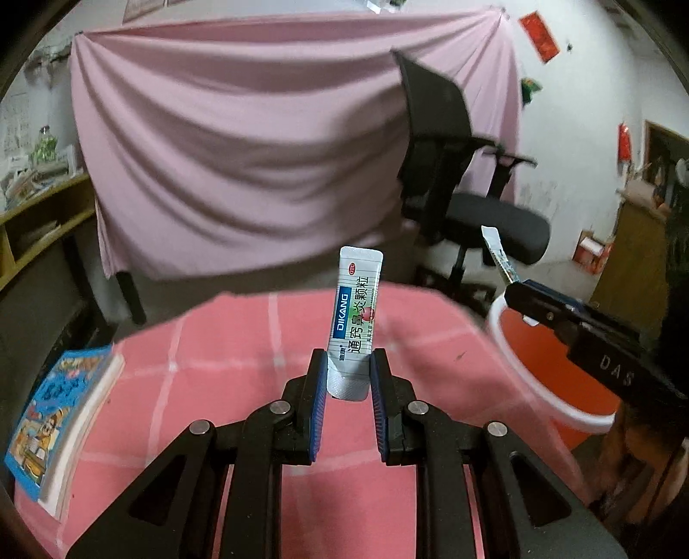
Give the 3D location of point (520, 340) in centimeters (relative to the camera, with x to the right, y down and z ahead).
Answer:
(30.0, 8.6, 37.7)

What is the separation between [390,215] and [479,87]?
2.449ft

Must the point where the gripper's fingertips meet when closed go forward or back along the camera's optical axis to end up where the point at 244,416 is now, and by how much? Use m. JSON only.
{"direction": "forward", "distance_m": 0.035}

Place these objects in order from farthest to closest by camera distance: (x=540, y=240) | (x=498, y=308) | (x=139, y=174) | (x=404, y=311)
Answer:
(x=139, y=174) → (x=540, y=240) → (x=498, y=308) → (x=404, y=311)

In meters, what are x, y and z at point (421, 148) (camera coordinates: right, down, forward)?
(0.196, -0.369, 0.597)

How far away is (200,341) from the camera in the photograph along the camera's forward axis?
22.0cm

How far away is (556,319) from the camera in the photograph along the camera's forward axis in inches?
4.55

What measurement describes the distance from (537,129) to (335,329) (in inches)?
64.79

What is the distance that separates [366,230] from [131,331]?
3.723 feet

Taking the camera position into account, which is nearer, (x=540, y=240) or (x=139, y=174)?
(x=540, y=240)

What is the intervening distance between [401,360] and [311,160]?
2.589 ft

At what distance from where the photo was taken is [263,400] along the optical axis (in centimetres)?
18.1

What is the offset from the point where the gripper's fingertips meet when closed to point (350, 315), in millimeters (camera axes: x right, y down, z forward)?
(2, -22, 0)

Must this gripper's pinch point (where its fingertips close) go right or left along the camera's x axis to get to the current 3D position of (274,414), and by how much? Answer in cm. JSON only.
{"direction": "left", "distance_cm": 2.2}

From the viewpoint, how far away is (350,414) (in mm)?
176

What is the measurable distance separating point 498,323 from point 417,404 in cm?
27.0

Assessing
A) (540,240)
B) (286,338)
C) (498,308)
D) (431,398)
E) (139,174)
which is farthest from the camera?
(139,174)

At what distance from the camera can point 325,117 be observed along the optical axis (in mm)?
750

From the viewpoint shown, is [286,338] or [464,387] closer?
[464,387]

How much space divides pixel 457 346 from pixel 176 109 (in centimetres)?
96.3

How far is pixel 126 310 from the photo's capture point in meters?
0.928

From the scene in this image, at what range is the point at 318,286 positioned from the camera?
116.0 cm

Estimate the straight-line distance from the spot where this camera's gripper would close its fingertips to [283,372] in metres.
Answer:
0.098

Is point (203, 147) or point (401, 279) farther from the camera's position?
point (401, 279)

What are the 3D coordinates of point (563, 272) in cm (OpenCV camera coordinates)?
(163.4, -13.3, 148.3)

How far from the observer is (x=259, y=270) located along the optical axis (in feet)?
3.409

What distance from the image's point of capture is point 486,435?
0.060 m
